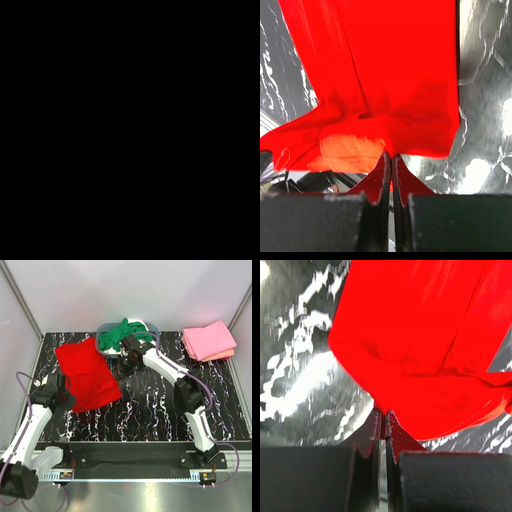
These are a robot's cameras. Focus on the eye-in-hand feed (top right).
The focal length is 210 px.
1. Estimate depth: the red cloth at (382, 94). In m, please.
0.260 metres
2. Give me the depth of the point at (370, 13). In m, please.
0.215 metres
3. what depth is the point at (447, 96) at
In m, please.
0.213 metres
